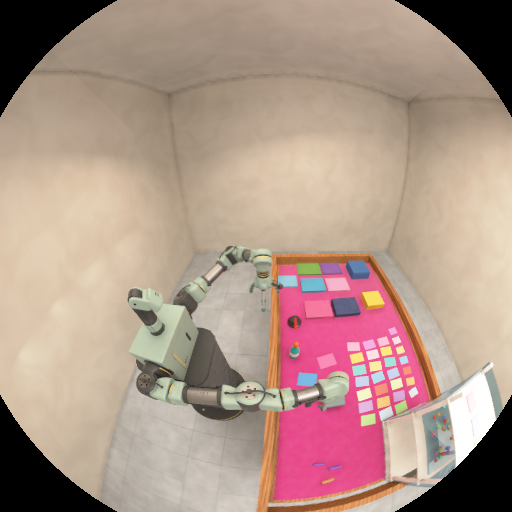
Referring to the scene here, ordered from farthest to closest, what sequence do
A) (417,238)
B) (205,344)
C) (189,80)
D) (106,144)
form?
(417,238), (189,80), (106,144), (205,344)

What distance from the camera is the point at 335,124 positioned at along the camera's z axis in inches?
78.07

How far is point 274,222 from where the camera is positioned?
3.064m

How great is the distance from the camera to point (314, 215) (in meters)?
2.916

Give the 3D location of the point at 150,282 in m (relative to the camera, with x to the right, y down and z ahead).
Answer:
(-1.421, 0.357, 2.051)

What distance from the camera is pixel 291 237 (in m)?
3.205

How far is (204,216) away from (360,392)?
326.5 cm

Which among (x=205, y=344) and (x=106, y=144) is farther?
(x=106, y=144)

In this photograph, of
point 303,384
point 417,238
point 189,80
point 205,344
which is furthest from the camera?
point 417,238

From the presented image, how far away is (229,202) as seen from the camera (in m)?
2.911

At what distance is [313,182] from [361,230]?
54.03 inches

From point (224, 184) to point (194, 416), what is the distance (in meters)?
3.187

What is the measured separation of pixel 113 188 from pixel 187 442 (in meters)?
2.631

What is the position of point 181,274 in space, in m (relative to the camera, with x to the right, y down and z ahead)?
(-1.332, 0.331, 2.934)

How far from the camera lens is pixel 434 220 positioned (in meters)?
1.657

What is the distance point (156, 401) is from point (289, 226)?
326.0 centimetres

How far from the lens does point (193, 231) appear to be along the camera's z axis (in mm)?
3288

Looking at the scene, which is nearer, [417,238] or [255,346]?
[255,346]

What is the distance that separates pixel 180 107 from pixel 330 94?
2387 millimetres

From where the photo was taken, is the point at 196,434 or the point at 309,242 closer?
the point at 196,434

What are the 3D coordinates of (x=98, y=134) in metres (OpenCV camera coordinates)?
(-1.548, -1.194, 0.912)

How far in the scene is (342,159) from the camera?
90.44 inches

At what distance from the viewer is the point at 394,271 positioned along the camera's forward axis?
2.596 meters
